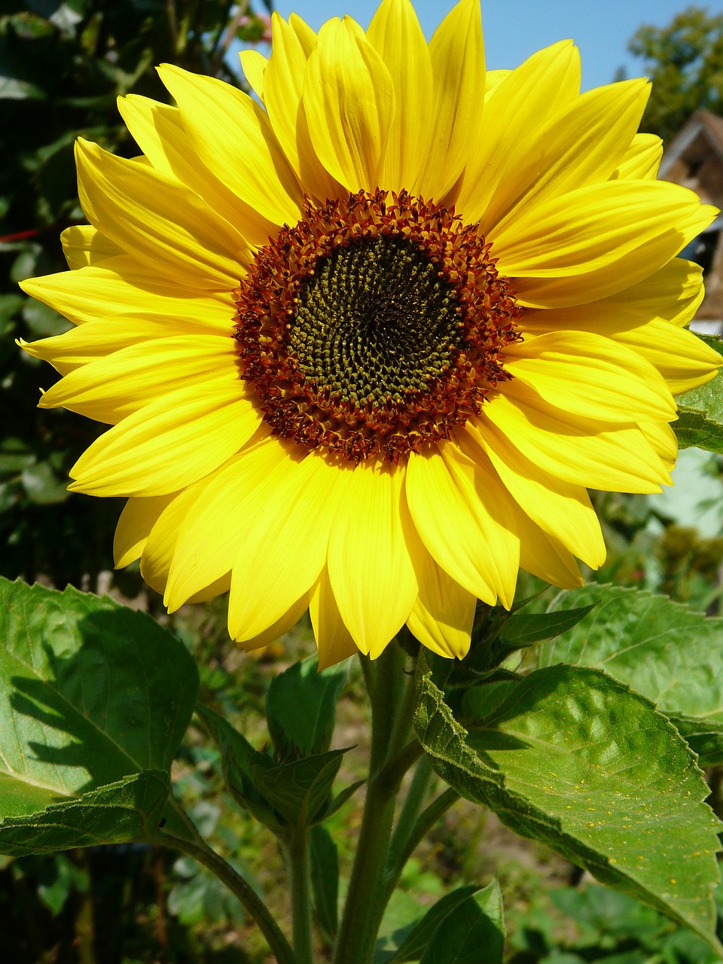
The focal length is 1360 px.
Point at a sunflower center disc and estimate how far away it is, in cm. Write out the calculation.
Position in the image: (373, 326)
Edges: (242, 378), (504, 278)
Apparent size = √((504 - 242)² + (378 - 278)²) = 280 px
Actual size ≈ 8.1 cm
Distance = focal length · actual size / apparent size = 1360 · 8.1 / 280 = 39.3 cm
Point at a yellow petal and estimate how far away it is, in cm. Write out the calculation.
Position in the image: (128, 294)
Edges: (20, 282), (234, 306)
Apparent size = √((234 - 20)² + (306 - 282)²) = 215 px
Actual size ≈ 5.9 cm
Distance = focal length · actual size / apparent size = 1360 · 5.9 / 215 = 37.3 cm
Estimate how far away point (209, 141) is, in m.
0.361
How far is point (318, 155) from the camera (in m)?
0.365
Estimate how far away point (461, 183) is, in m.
0.369
